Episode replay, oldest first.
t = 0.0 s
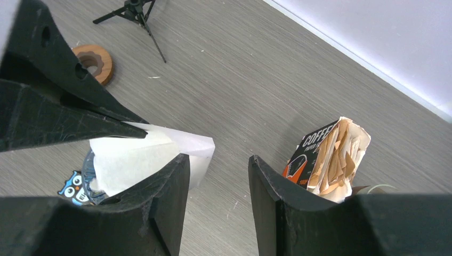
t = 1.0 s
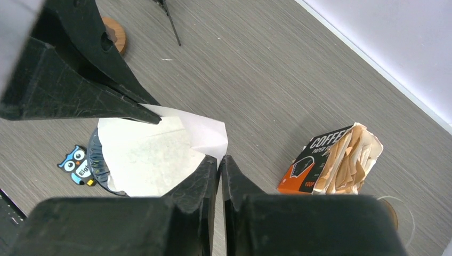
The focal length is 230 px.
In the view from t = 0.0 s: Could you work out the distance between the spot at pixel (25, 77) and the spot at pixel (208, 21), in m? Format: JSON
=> {"result_m": 0.509}
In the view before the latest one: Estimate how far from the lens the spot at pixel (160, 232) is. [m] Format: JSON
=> {"result_m": 0.077}
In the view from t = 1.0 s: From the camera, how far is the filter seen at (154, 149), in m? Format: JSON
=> {"result_m": 0.178}
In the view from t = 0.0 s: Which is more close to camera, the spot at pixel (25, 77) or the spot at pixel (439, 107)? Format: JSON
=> {"result": "spot at pixel (25, 77)"}
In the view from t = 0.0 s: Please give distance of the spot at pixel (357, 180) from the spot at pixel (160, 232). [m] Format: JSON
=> {"result_m": 0.499}
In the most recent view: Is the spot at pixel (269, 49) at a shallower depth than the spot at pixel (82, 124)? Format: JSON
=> {"result": false}
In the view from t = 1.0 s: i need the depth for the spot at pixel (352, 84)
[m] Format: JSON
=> {"result_m": 0.517}
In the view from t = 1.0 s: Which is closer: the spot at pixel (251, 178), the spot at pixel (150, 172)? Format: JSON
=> {"result": "spot at pixel (150, 172)"}
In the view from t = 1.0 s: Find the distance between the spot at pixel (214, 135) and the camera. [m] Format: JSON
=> {"result_m": 0.163}
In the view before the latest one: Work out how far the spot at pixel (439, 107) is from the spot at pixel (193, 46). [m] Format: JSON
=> {"result_m": 0.590}
